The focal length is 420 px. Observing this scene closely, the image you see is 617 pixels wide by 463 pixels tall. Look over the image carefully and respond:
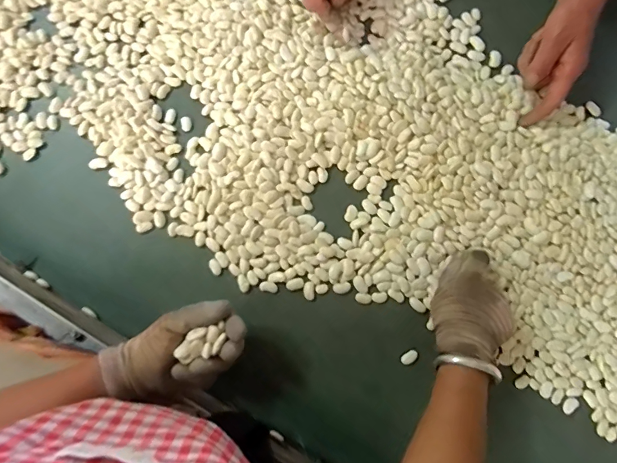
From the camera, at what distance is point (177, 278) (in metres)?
0.521

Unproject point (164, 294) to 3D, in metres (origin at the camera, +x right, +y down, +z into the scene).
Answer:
(-0.177, 0.077, 0.521)

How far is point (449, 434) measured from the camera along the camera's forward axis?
1.251 feet

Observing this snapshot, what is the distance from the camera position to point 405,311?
20.05 inches

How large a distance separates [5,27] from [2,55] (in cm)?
4.1

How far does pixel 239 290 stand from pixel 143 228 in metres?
0.144

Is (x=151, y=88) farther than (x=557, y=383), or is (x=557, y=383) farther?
(x=151, y=88)

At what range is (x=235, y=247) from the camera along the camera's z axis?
1.713 ft

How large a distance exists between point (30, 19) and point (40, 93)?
11.0 cm

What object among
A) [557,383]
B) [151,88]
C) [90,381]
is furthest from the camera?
[151,88]

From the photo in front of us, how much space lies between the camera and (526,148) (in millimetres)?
512

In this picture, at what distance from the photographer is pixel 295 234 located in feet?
1.704

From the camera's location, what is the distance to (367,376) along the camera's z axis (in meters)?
0.506

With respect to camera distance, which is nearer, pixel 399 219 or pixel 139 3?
pixel 399 219

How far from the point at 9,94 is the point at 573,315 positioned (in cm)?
76.3

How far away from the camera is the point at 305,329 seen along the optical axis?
51.3cm

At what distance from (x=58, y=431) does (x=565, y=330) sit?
1.723 feet

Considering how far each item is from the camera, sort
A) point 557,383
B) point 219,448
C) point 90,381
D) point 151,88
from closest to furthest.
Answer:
point 219,448, point 90,381, point 557,383, point 151,88

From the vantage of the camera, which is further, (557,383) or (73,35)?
(73,35)

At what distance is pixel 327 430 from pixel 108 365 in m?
0.251

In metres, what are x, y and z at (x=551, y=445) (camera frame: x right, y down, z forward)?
(0.284, 0.250, 0.486)

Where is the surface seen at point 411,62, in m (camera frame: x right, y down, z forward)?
(0.133, -0.217, 0.538)

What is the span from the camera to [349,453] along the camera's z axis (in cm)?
48.5
